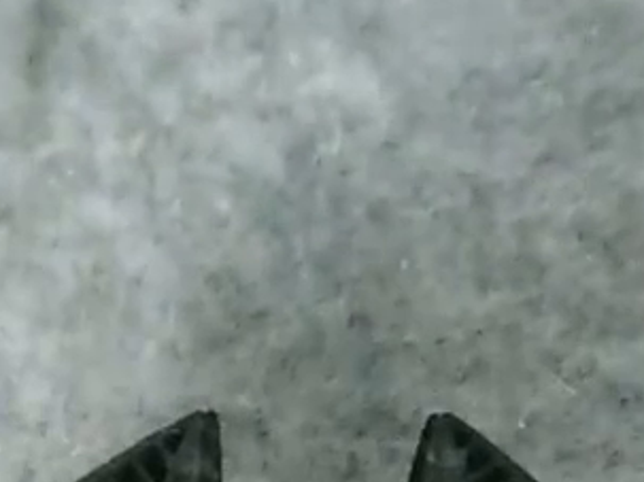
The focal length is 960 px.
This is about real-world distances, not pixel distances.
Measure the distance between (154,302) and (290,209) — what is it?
22 mm

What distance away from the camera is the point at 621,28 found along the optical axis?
5.02 inches

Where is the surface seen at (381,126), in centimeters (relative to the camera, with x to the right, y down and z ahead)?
(0.8, -1.5, 12.7)

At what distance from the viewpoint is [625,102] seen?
5.06 inches

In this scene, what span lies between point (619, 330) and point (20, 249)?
0.08m

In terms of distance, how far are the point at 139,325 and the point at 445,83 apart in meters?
0.05

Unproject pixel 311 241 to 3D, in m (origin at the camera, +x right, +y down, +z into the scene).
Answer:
(-0.001, 0.000, 0.129)

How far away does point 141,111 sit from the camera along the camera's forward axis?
126 mm

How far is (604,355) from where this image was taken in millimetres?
132

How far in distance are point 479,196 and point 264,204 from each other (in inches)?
1.13

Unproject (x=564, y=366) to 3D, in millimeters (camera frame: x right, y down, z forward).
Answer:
(33, 17, 132)

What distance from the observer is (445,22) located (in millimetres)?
127

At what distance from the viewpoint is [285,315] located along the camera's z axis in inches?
5.09

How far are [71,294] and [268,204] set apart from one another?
0.03 meters

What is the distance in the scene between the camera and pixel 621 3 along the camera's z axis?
5.01 inches

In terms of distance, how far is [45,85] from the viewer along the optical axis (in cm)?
12.5

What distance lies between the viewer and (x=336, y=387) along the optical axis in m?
0.13

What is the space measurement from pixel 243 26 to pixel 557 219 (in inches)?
1.92
